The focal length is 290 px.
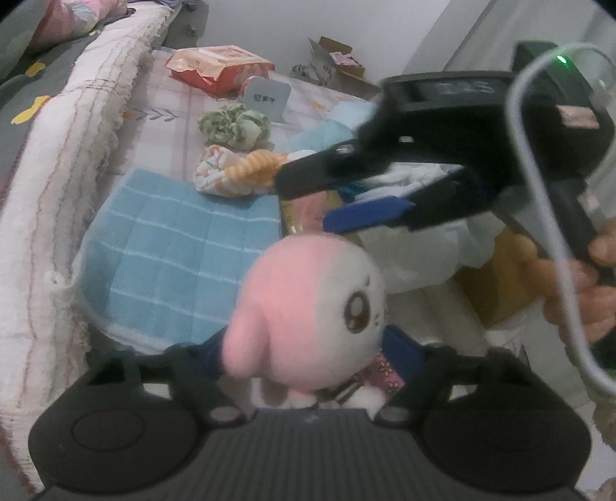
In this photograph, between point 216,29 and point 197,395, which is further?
point 216,29

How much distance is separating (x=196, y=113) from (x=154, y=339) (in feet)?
0.98

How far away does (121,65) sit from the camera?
0.684 feet

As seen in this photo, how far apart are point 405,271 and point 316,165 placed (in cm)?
12.7

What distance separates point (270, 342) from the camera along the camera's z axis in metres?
0.13

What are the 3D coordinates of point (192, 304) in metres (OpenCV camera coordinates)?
(-0.073, 0.024, 0.163)

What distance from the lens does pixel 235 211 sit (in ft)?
0.72

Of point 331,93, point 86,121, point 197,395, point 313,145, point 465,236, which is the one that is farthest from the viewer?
point 331,93

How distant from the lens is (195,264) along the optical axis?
0.588ft

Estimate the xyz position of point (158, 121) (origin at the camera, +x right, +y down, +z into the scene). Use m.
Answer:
(-0.177, -0.162, 0.266)

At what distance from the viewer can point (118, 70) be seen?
20.1 cm

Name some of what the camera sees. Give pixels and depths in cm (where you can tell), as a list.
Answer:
- red packet [219,69]: 33.2 cm
- orange striped cloth roll [238,174]: 21.0 cm
- blue checked towel [180,250]: 18.0 cm
- fringed blanket ridge [58,174]

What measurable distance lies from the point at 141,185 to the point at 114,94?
110mm

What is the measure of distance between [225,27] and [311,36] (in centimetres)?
57.9

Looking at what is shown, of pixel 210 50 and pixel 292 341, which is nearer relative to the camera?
pixel 292 341

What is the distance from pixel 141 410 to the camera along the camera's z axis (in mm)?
54

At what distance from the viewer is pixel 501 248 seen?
10.58 inches

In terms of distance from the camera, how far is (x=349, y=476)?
42 millimetres
